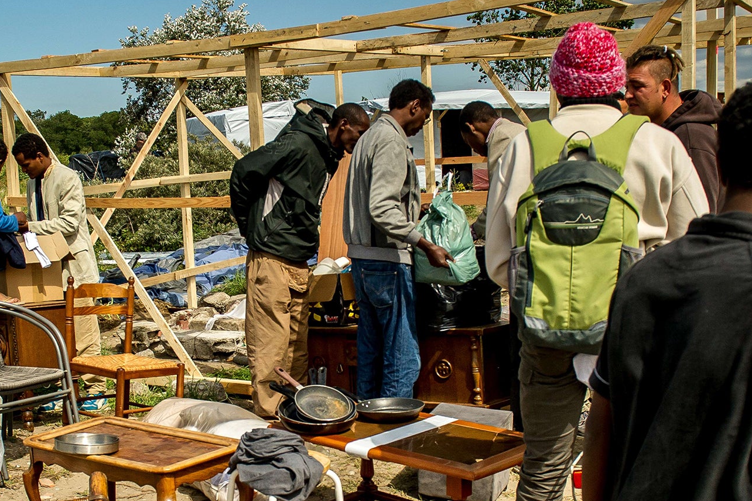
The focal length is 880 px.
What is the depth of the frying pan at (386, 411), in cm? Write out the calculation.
Opposite edges: (356, 410), (422, 409)
Real size: about 32.7 cm
Size in pixels = sqrt((422 - 356)^2 + (410 - 409)^2) = 66 px
Distance = focal length * real size / size in pixels = 880 * 32.7 / 66 = 436.0 cm
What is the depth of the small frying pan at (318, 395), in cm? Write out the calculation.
Opposite edges: (270, 385), (352, 416)
Real size: about 42.5 cm
Size in pixels = sqrt((352 - 270)^2 + (416 - 385)^2) = 88 px
Distance = focal length * real size / size in pixels = 880 * 42.5 / 88 = 425.0 cm
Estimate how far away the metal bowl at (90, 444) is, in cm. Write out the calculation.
Opposite edges: (54, 441), (119, 446)
Real size: about 29.8 cm
Size in pixels = sqrt((119 - 54)^2 + (446 - 441)^2) = 65 px
Distance = focal length * real size / size in pixels = 880 * 29.8 / 65 = 403.4 cm
